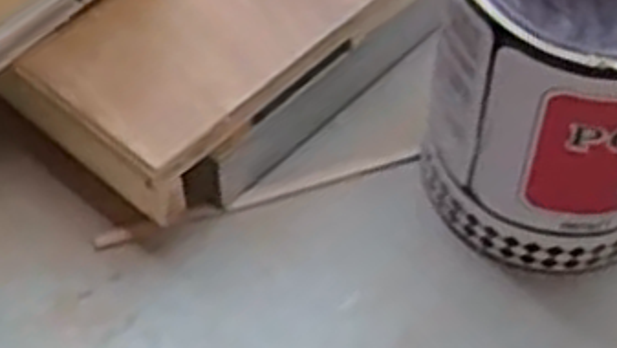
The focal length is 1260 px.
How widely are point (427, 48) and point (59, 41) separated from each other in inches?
8.60

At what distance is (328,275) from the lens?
0.76 meters

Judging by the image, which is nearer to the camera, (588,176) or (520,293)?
(588,176)

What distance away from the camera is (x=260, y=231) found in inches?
30.65

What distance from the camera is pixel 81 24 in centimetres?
76.4

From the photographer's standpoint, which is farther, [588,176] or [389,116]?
[389,116]

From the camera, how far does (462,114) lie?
0.69m

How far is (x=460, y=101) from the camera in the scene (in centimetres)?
69.0

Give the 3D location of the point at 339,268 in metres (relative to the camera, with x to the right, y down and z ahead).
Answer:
(0.019, 0.057, 0.758)

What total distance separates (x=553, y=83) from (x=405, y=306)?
189mm

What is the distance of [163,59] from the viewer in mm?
735

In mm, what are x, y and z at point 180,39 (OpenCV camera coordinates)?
(-75, -79, 745)

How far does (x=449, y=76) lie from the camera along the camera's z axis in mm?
700

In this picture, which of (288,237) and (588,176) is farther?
(288,237)

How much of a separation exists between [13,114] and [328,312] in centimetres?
24.9

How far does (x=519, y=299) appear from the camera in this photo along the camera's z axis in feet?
2.47

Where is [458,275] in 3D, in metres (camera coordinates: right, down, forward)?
(0.091, 0.062, 0.764)

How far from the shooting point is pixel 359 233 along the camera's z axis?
0.78m

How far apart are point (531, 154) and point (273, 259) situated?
7.06 inches

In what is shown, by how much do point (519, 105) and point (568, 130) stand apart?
0.094 ft

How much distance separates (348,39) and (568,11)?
0.14m
